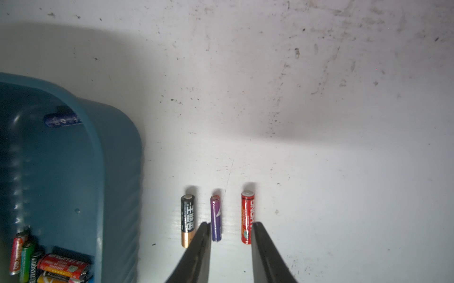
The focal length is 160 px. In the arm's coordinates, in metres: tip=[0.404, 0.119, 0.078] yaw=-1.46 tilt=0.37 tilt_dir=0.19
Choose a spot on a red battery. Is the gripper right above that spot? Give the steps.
Red battery: at (248, 209)
Spot straight below the gripper: (230, 185)
Error right in the picture ≈ 0.017 m
Error up in the picture ≈ -0.017 m
Picture right, in the arm's axes = (cos(yaw), sin(yaw)) = (cos(-1.46), sin(-1.46)) = (0.111, -0.994)
Picture up, in the arm's axes = (-sin(yaw), cos(yaw)) = (0.994, 0.111)
Move = error right * picture right + error up * picture up = 0.017 * (0.111, -0.994) + (-0.017) * (0.994, 0.111) = (-0.015, -0.019) m
New position = tip + move = (0.404, 0.119) + (-0.015, -0.019) = (0.389, 0.100) m
Length of the move = sqrt((-0.015)^2 + (-0.019)^2) = 0.024 m
Lined up (within 0.02 m)? 0.024 >= 0.02, so no
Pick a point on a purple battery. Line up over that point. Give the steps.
Purple battery: at (215, 201)
Spot straight below the gripper: (230, 185)
Error right in the picture ≈ -0.015 m
Error up in the picture ≈ -0.011 m
Picture right, in the arm's axes = (cos(yaw), sin(yaw)) = (cos(-1.46), sin(-1.46)) = (0.111, -0.994)
Picture up, in the arm's axes = (-sin(yaw), cos(yaw)) = (0.994, 0.111)
Move = error right * picture right + error up * picture up = -0.015 * (0.111, -0.994) + (-0.011) * (0.994, 0.111) = (-0.013, 0.014) m
New position = tip + move = (0.404, 0.119) + (-0.013, 0.014) = (0.391, 0.133) m
Length of the move = sqrt((-0.013)^2 + 0.014^2) = 0.019 m
Lined up to begin with (within 0.02 m)? 0.019 < 0.02, so yes
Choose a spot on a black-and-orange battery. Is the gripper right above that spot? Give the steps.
Black-and-orange battery: at (188, 231)
Spot straight below the gripper: (230, 185)
Error right in the picture ≈ -0.043 m
Error up in the picture ≈ -0.041 m
Picture right, in the arm's axes = (cos(yaw), sin(yaw)) = (cos(-1.46), sin(-1.46)) = (0.111, -0.994)
Picture up, in the arm's axes = (-sin(yaw), cos(yaw)) = (0.994, 0.111)
Move = error right * picture right + error up * picture up = -0.043 * (0.111, -0.994) + (-0.041) * (0.994, 0.111) = (-0.046, 0.038) m
New position = tip + move = (0.404, 0.119) + (-0.046, 0.038) = (0.358, 0.157) m
Length of the move = sqrt((-0.046)^2 + 0.038^2) = 0.060 m
Lined up (within 0.02 m)? 0.060 >= 0.02, so no
